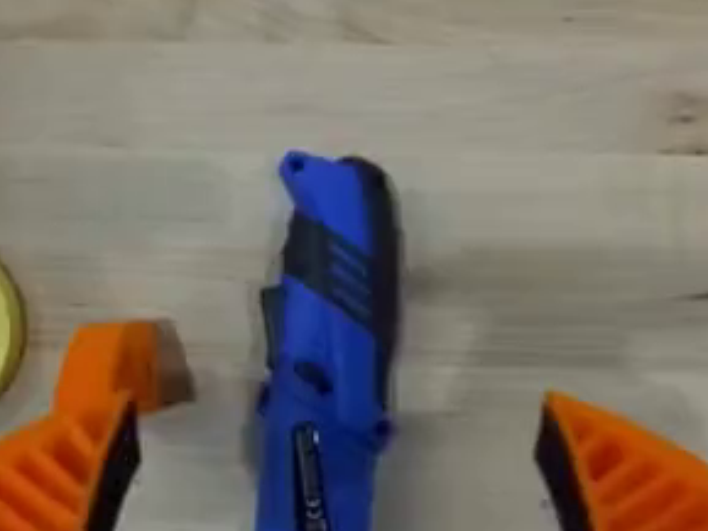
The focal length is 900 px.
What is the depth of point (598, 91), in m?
0.377
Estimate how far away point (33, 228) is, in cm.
39.2
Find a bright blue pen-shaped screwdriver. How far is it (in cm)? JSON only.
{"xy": [324, 444], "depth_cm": 34.6}
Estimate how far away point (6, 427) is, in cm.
39.6
